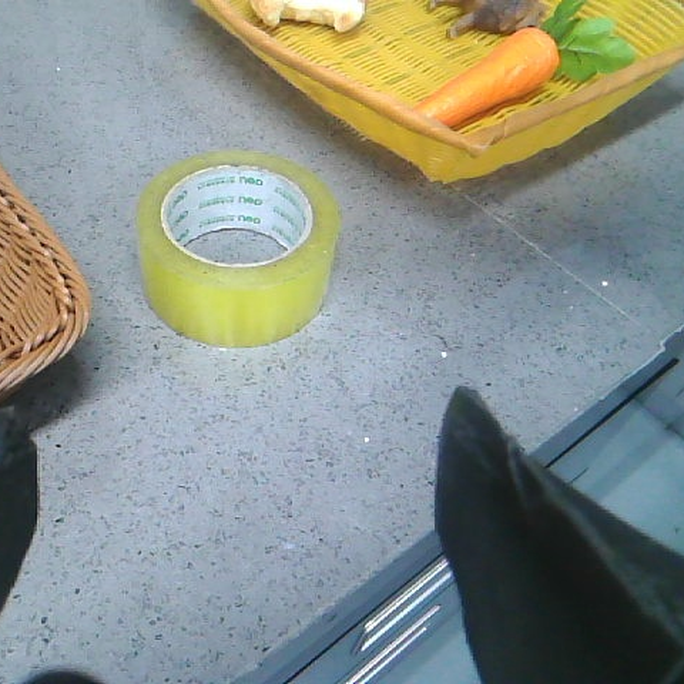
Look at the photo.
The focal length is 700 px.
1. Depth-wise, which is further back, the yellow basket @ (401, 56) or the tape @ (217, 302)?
the yellow basket
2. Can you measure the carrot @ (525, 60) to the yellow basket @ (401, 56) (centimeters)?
~10.9 cm
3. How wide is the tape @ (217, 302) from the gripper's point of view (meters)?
~0.101 m
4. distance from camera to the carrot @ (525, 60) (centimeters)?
~47.9 cm
